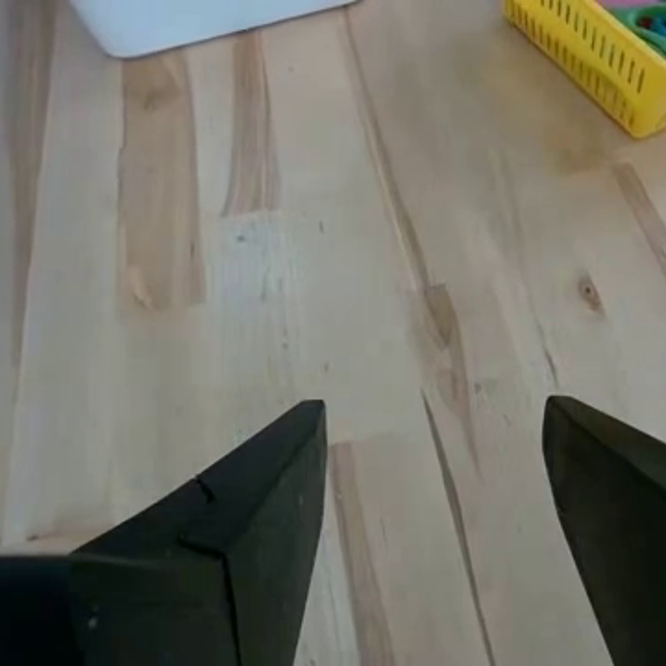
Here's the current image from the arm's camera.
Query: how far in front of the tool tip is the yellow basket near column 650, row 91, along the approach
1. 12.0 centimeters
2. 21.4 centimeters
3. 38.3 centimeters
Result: 2
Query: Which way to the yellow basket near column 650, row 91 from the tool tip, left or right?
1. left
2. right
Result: 2
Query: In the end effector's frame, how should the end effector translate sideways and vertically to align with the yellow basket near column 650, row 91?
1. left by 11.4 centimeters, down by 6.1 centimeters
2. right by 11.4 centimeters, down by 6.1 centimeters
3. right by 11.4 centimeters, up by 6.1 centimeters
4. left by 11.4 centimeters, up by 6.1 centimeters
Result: 3
